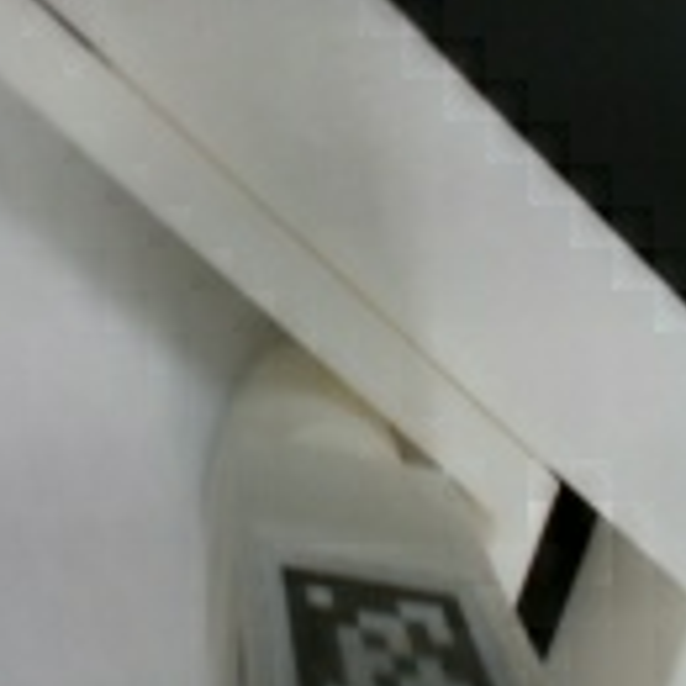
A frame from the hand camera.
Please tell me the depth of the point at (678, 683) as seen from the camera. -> About 12.7 cm
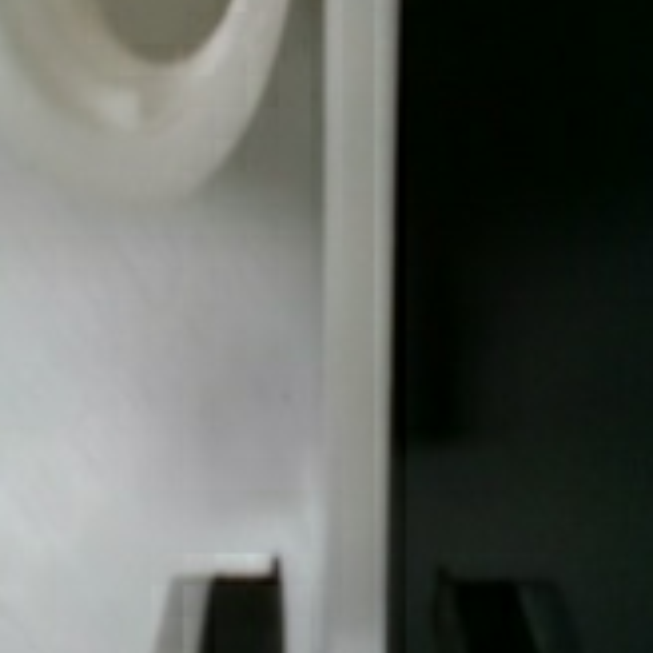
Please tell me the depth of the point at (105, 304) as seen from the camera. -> About 8.8 cm
